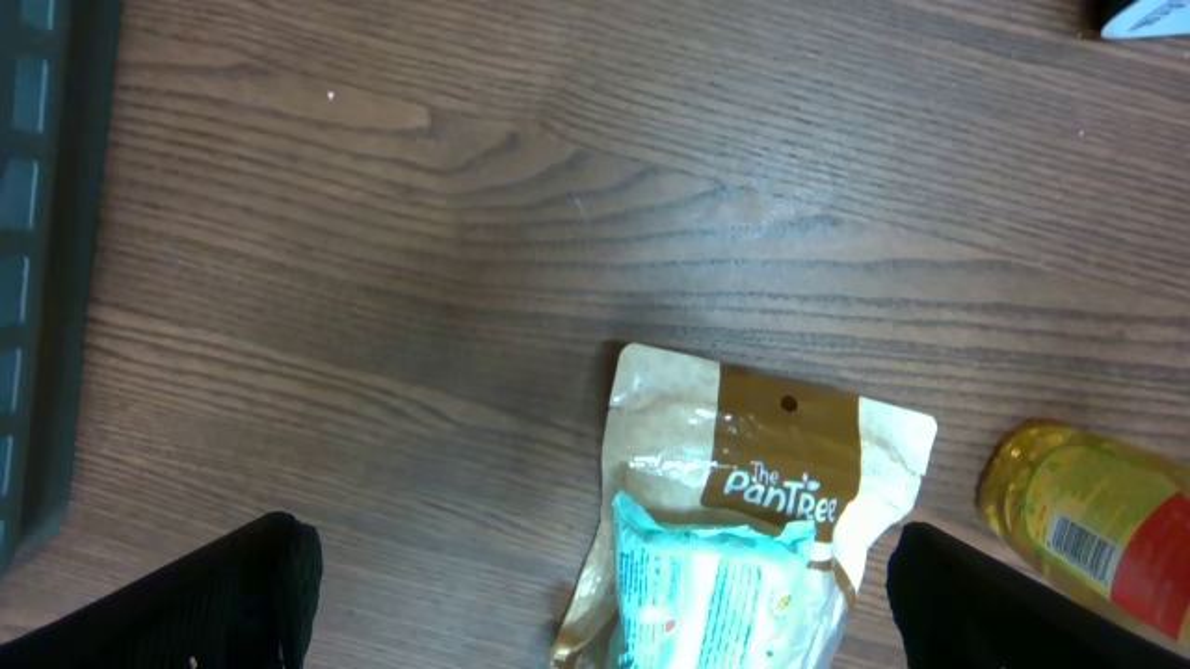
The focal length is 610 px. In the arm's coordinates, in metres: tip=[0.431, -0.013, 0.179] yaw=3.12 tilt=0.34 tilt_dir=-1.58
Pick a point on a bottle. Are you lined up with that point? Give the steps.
Bottle: at (1084, 498)
Going straight down, the gripper lands at: (596, 361)
Gap right in the image ≈ 0.187 m
Gap up in the image ≈ -0.042 m
Image right, in the arm's axes = (cos(yaw), sin(yaw)) = (cos(3.12), sin(3.12)) = (-1.000, 0.022)
Image up, in the arm's axes = (-sin(yaw), cos(yaw)) = (-0.022, -1.000)
Move = gap right × image right + gap up × image up = 0.187 × (-1.000, 0.022) + (-0.042) × (-0.022, -1.000) = (-0.186, 0.046) m
Goal = tip + move = (0.431, -0.013) + (-0.186, 0.046) = (0.245, 0.033) m
Distance to move = √((-0.186)² + 0.046²) = 0.192 m
Lined up (within 0.02 m)? 0.192 ≥ 0.02, so no
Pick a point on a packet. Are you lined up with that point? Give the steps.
Packet: at (740, 446)
Going straight down, the gripper lands at: (596, 361)
Gap right in the image ≈ 0.059 m
Gap up in the image ≈ -0.028 m
Image right, in the arm's axes = (cos(yaw), sin(yaw)) = (cos(3.12), sin(3.12)) = (-1.000, 0.022)
Image up, in the arm's axes = (-sin(yaw), cos(yaw)) = (-0.022, -1.000)
Move = gap right × image right + gap up × image up = 0.059 × (-1.000, 0.022) + (-0.028) × (-0.022, -1.000) = (-0.058, 0.029) m
Goal = tip + move = (0.431, -0.013) + (-0.058, 0.029) = (0.373, 0.016) m
Distance to move = √((-0.058)² + 0.029²) = 0.065 m
Lined up (within 0.02 m)? 0.065 ≥ 0.02, so no
